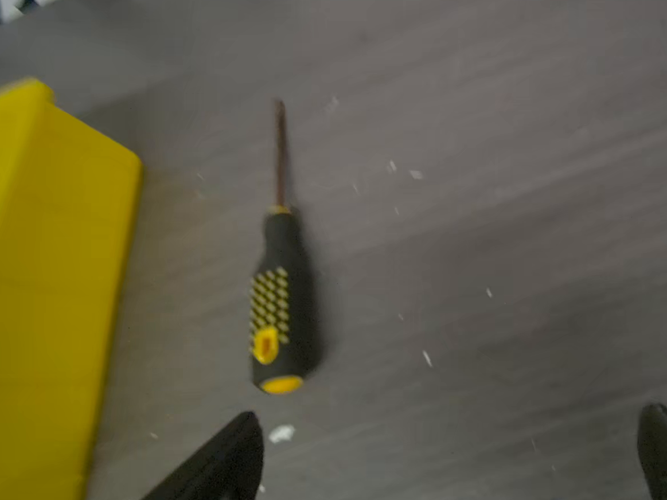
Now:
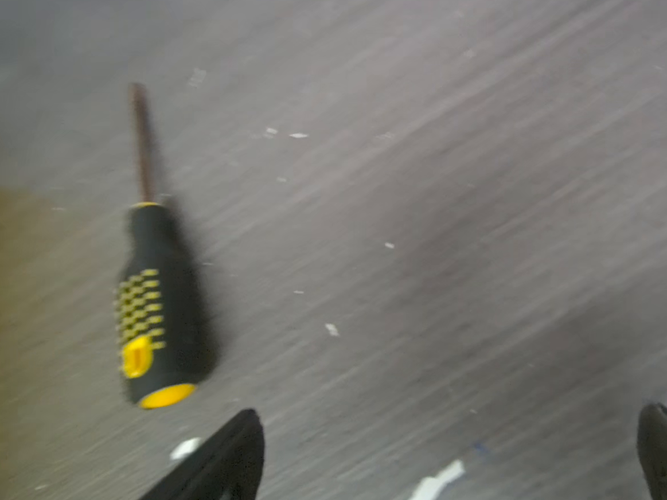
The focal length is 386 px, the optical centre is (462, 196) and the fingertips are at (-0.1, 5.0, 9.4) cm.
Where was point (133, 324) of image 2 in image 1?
[265, 315]
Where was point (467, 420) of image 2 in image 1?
[545, 475]
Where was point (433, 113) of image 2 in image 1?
[543, 181]
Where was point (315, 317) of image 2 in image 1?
[413, 343]
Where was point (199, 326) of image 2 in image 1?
[311, 327]
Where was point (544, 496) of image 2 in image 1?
out of view
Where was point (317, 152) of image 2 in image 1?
[432, 193]
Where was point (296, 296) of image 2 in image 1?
[398, 319]
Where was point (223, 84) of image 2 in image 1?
[354, 116]
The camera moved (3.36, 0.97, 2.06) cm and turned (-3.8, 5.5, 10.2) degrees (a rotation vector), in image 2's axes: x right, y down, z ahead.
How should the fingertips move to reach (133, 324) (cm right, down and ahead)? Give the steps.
In image 1: (265, 315)
Lens distortion: small
With the camera's turn undone = (265, 315) rotated by (3.8, -5.5, -10.2) degrees = (244, 330)
Shift in x = 244 − 133 = 111 px
Pixels from centre = 244 − 462 = -218 px
Depth = (focal length × move right − pixels from centre × move ahead) ÷ shift = (386 × 3.36 − (-218) × 2.06) ÷ 111 = (1296.96 − (-449.08)) ÷ 111 = 1746.04 ÷ 111 = 15.7 cm
Right of the camera ≈ -13.4 cm
Down from the camera ≈ 4.9 cm
Offset = (right, down, depth) − fingertips = (-13.4, 4.9, 15.7) − (-0.1, 5.0, 9.4) = (-13.3, -0.1, 6.3) cm
Would the fingertips close on that exact spot? no
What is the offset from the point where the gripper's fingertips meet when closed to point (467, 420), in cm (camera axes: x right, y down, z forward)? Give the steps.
In image 1: (545, 475)
Lens distortion: small
With the camera's turn undone = (545, 475) rotated by (3.8, -5.5, -10.2) degrees = (547, 418)
Shift in x = 547 − 467 = 80 px
Pixels from centre = 547 − 462 = 85 px
Depth = (focal length × move right − pixels from centre × move ahead) ÷ shift = (386 × 3.36 − 85 × 2.06) ÷ 80 = (1296.96 − 175.1) ÷ 80 = 1121.86 ÷ 80 = 14.0 cm
Right of the camera ≈ 0.2 cm
Down from the camera ≈ 7.6 cm
Offset = (right, down, depth) − fingertips = (0.2, 7.6, 14.0) − (-0.1, 5.0, 9.4) = (0.3, 2.6, 4.6) cm
Would the fingertips close on that exact spot? no
